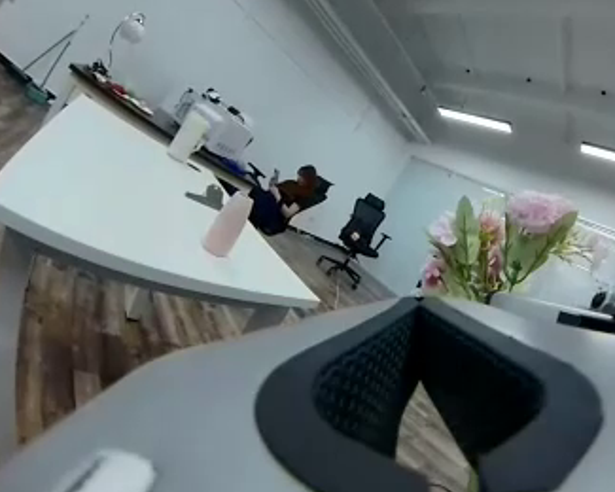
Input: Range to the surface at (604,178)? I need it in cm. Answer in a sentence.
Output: From where the picture was taken, the surface at (604,178) is about 267.0 cm away.
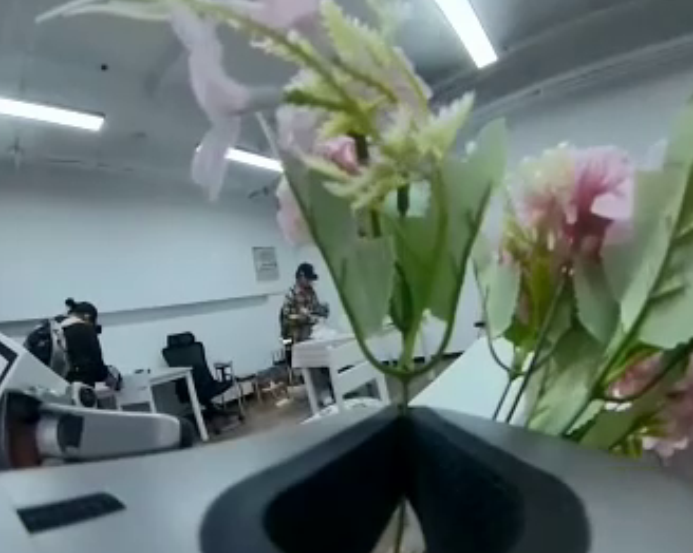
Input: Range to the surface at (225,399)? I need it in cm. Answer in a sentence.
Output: From where the picture was taken, the surface at (225,399) is about 409.1 cm away.
